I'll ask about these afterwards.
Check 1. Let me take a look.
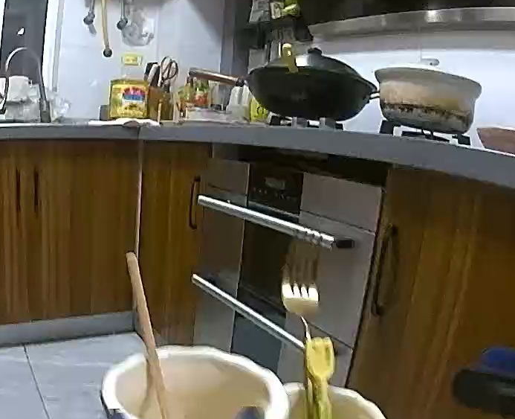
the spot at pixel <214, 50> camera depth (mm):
2020
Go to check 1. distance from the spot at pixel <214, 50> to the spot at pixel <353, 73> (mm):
1018
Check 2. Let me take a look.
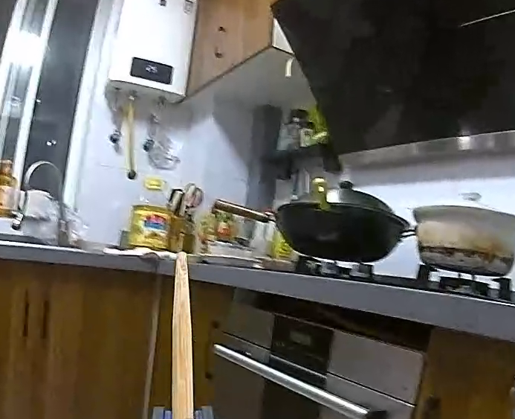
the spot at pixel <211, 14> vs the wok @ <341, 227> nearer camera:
wok @ <341, 227>
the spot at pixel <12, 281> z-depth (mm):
1231
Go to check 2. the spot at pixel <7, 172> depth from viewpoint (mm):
1795
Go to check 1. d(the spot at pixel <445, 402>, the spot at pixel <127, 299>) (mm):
1302
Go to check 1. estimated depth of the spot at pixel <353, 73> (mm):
1177
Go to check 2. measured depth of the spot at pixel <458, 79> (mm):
1093
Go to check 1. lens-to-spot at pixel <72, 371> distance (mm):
1317
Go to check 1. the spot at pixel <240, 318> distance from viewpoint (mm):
1072
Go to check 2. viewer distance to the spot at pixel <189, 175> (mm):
2051
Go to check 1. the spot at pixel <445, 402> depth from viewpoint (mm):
604
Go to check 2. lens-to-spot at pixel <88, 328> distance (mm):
1350
